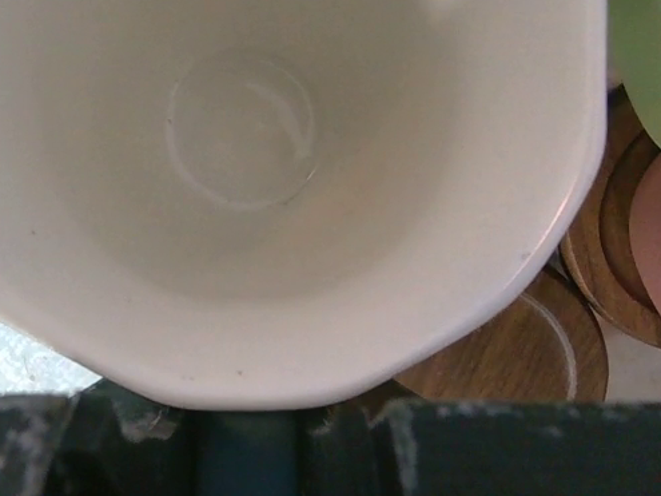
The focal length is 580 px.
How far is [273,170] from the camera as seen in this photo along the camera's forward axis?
13.5 centimetres

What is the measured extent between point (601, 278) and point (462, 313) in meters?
0.13

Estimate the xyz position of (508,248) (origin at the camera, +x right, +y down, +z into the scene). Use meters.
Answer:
(0.022, 0.000, 0.076)

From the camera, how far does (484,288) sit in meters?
0.07

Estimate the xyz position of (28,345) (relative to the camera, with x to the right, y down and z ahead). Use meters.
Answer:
(-0.118, 0.038, 0.212)

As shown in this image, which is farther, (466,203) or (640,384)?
(640,384)

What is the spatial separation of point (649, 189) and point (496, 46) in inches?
3.99

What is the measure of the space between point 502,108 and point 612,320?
0.421 feet

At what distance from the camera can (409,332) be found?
7.3 centimetres

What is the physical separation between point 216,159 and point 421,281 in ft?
0.23

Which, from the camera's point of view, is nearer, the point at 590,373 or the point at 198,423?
the point at 198,423

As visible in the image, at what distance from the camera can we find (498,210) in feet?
0.26

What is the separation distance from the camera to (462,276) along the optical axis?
3.03 inches

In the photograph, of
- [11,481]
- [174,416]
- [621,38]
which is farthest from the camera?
[621,38]

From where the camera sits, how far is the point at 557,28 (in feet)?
0.25

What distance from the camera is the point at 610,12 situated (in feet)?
0.45

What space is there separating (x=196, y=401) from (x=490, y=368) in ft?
0.47

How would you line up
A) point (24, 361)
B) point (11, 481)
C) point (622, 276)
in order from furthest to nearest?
point (24, 361), point (622, 276), point (11, 481)

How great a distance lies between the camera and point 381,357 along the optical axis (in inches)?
2.82

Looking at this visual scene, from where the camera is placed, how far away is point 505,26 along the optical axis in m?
0.08

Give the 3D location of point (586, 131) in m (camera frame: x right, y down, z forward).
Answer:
(0.031, -0.014, 0.075)

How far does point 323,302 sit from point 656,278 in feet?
0.37

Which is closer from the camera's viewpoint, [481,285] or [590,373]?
[481,285]
